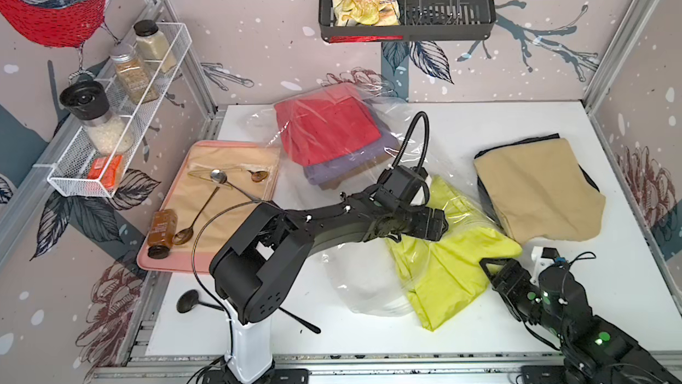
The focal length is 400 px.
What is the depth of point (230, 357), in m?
0.618
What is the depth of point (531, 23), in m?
1.096
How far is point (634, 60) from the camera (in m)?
1.077
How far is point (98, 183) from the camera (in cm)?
63.6
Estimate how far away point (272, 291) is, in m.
0.484
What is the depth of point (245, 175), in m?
1.067
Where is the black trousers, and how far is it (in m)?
(591, 181), 0.989 m
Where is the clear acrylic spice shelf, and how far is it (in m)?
(92, 159), 0.714 m
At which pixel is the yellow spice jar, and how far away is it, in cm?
(152, 46), 82.1 cm
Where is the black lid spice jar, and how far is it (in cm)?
(85, 99), 64.9 cm
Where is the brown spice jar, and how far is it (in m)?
(133, 76), 0.755 m
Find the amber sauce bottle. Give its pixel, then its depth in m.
(164, 222), 0.932 m
